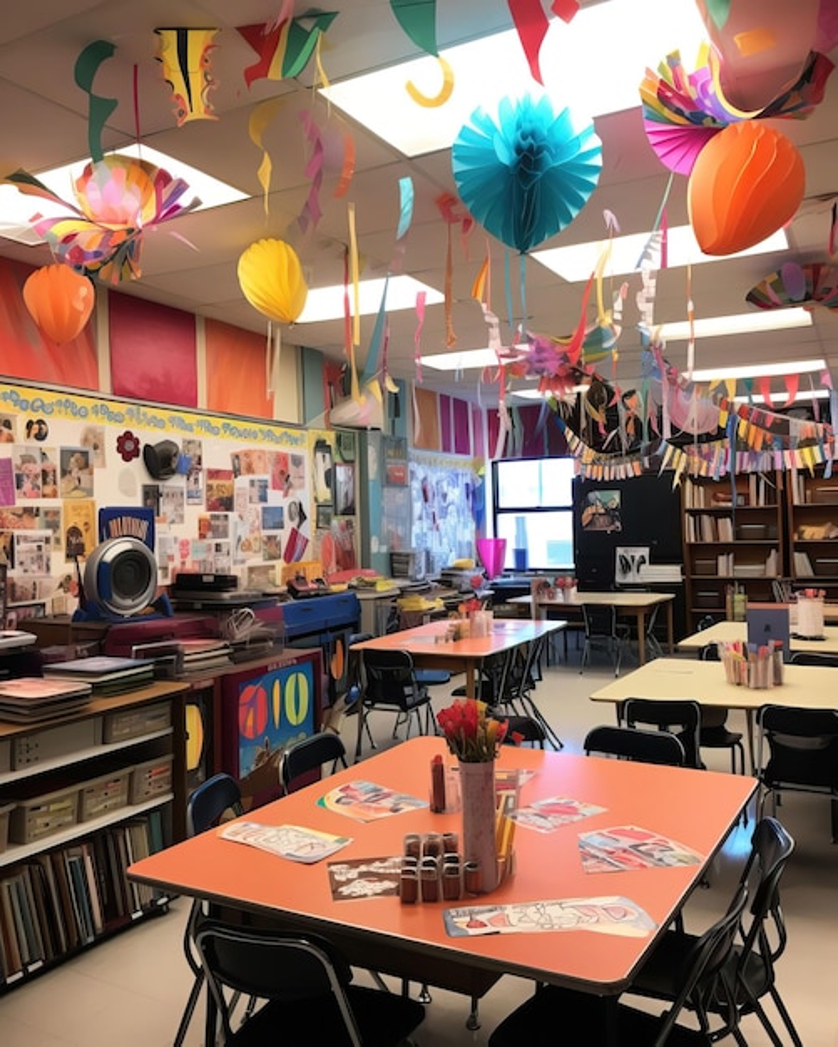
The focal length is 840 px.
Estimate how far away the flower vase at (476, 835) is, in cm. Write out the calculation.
Edge pixels: (478, 762), (483, 893)
Real size ≈ 29.9 cm
Size in pixels = √((483 - 478)² + (893 - 762)²) = 131 px
Distance = focal length × real size / size in pixels = 840 × 29.9 / 131 = 191.7 cm
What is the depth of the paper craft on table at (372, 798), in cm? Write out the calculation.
Edge pixels: (317, 802), (428, 807)
Real size ≈ 33.4 cm
Size in pixels = √((428 - 317)² + (807 - 802)²) = 111 px
Distance = focal length × real size / size in pixels = 840 × 33.4 / 111 = 252.8 cm
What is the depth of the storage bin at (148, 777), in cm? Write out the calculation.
Edge pixels: (169, 756), (130, 803)
Real size ≈ 25.8 cm
Size in pixels = √((169 - 130)² + (803 - 756)²) = 61 px
Distance = focal length × real size / size in pixels = 840 × 25.8 / 61 = 355.3 cm
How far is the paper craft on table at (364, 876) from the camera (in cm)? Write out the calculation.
Edge pixels: (328, 880), (400, 875)
Real size ≈ 16.9 cm
Size in pixels = √((400 - 328)² + (880 - 875)²) = 72 px
Distance = focal length × real size / size in pixels = 840 × 16.9 / 72 = 197.2 cm
